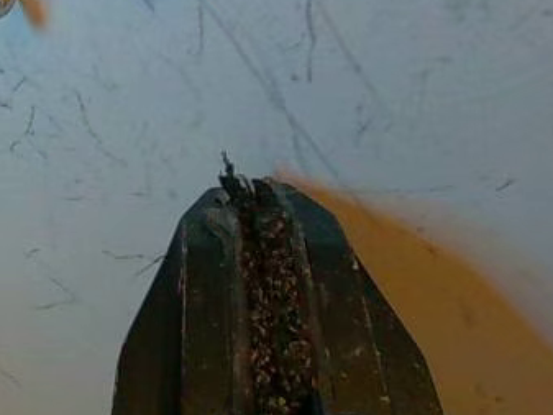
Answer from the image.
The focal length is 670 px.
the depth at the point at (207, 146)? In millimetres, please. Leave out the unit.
126
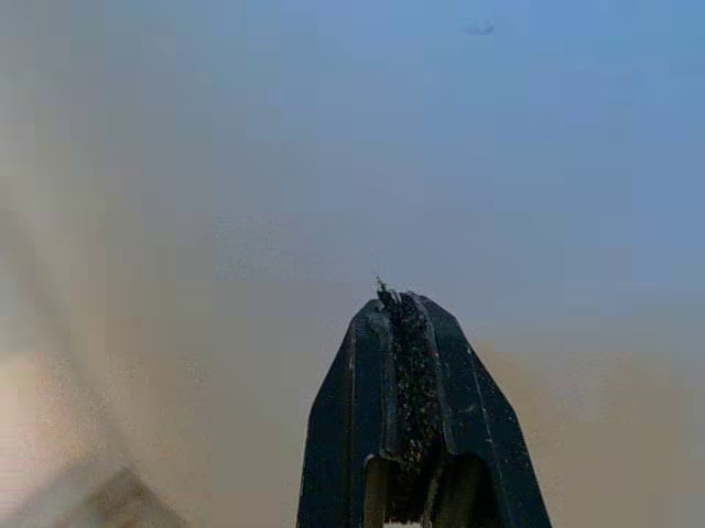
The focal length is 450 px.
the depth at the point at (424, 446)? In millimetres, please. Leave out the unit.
70
